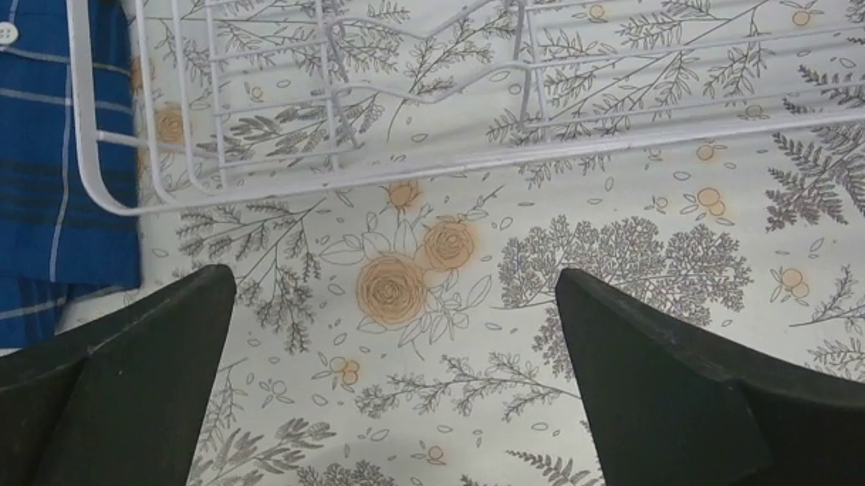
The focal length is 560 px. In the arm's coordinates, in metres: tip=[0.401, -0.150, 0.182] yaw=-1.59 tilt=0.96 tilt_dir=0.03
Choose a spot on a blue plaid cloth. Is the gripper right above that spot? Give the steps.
Blue plaid cloth: at (27, 107)
Spot straight below the gripper: (418, 266)
Gap right in the image ≈ -0.213 m
Gap up in the image ≈ 0.086 m
Image right, in the arm's axes = (cos(yaw), sin(yaw)) = (cos(-1.59), sin(-1.59)) = (-0.019, -1.000)
Image up, in the arm's axes = (-sin(yaw), cos(yaw)) = (1.000, -0.019)
Move = gap right · image right + gap up · image up = -0.213 · (-0.019, -1.000) + 0.086 · (1.000, -0.019) = (0.090, 0.211) m
New position = tip + move = (0.401, -0.150) + (0.090, 0.211) = (0.491, 0.061) m
Distance to move = √(0.090² + 0.211²) = 0.229 m
Lined up (within 0.02 m)? 0.229 ≥ 0.02, so no
